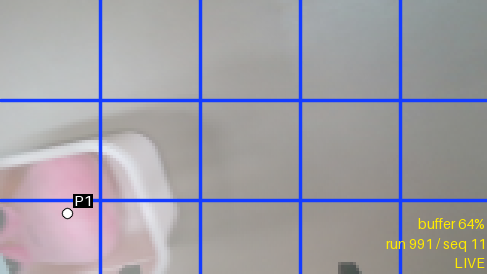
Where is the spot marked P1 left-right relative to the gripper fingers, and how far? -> 27.3 cm to the left, roughly.
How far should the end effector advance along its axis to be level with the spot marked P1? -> 31.9 cm.
